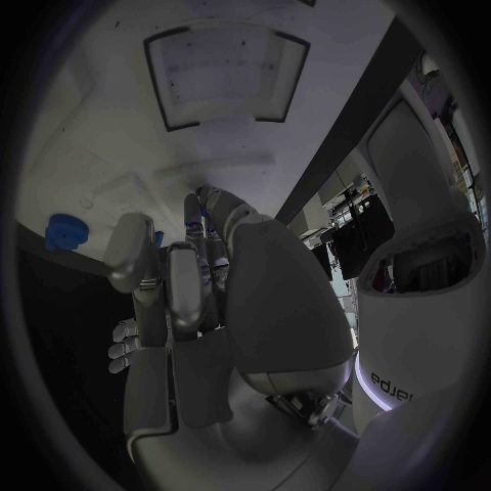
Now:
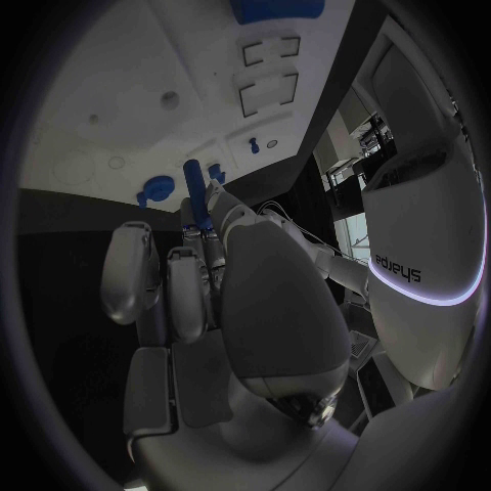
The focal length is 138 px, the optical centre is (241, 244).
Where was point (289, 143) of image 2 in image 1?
[264, 208]
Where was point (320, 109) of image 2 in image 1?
[315, 165]
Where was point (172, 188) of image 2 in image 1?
[84, 239]
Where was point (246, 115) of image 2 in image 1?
[176, 126]
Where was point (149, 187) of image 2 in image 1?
[55, 226]
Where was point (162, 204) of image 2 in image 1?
[85, 249]
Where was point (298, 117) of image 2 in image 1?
[283, 168]
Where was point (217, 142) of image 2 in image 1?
[139, 183]
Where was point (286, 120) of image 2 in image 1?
[265, 168]
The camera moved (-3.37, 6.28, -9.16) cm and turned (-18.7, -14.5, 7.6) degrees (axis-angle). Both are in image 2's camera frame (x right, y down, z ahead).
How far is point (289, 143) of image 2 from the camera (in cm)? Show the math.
In image 1: (264, 208)
Lens distortion: too large to triangulate
Estimated depth ≈ 26.1 cm
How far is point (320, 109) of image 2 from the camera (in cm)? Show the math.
In image 1: (315, 165)
Lens distortion: too large to triangulate
Estimated depth ≈ 17.9 cm
